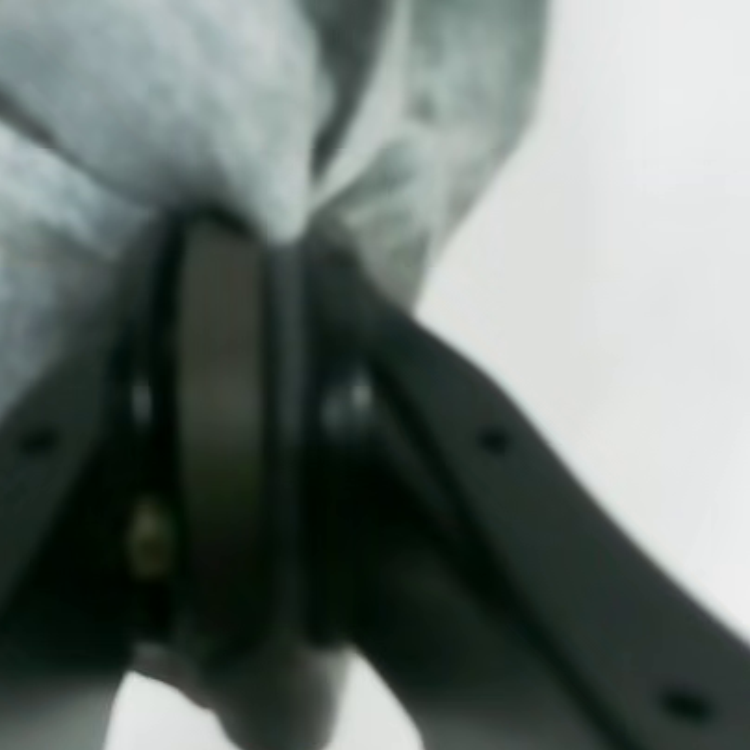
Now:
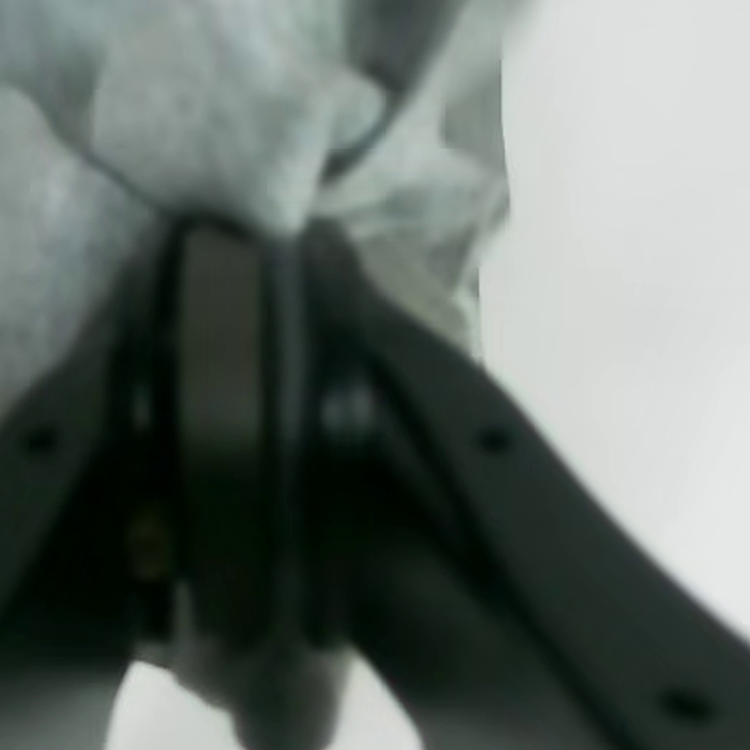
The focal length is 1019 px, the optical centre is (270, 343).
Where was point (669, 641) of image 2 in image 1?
on the gripper
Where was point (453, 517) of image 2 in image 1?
on the gripper
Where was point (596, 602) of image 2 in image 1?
on the gripper
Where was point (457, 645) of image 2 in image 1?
on the gripper
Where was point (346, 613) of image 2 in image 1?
on the gripper
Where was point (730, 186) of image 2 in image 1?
out of view
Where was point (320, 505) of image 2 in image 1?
on the gripper
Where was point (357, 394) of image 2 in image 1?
on the gripper
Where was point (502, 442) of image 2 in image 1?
on the gripper
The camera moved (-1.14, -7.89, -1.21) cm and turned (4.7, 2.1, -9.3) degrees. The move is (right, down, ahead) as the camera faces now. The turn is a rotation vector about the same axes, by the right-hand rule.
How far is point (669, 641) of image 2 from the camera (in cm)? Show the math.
Same point in image 1: it moves with the camera, so can't triangulate
Depth by eye ≈ 6.3 cm
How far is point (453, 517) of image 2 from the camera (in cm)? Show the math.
Same point in image 1: it moves with the camera, so can't triangulate
Depth by eye ≈ 7.7 cm
